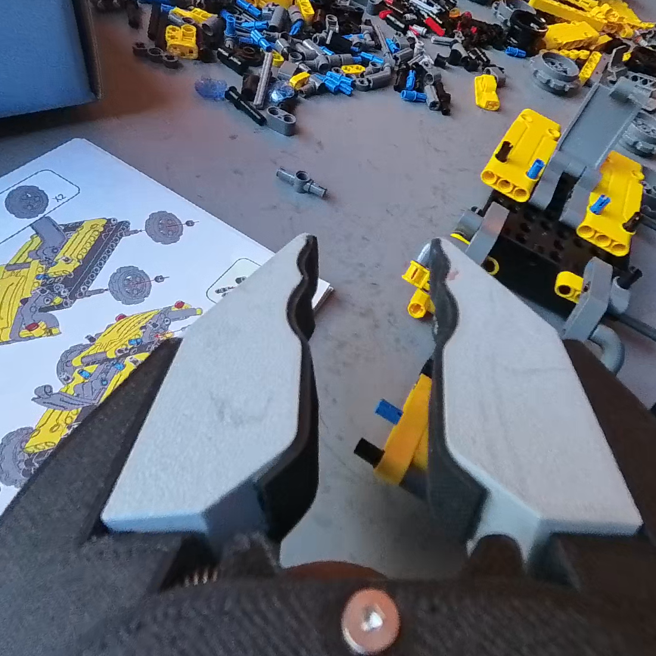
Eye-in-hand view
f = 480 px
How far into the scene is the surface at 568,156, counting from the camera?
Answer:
21.1 centimetres
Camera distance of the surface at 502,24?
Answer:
35.7 centimetres
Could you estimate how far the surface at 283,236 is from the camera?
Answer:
20.4 centimetres
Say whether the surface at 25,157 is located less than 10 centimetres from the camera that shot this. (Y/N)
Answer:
N
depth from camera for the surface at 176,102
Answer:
23.4 centimetres
